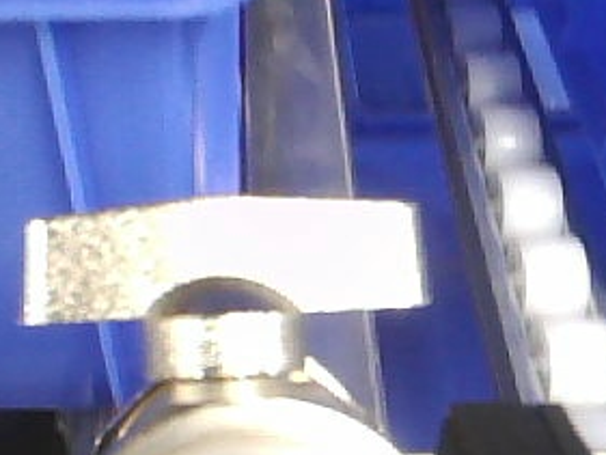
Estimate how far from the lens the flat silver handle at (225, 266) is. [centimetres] 11.2 cm
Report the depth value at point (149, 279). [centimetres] 11.2 cm
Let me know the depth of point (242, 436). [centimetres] 9.7 cm
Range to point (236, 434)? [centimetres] 9.7 cm
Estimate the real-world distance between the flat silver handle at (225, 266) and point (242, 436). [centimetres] 2.1 cm
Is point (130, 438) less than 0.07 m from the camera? nope
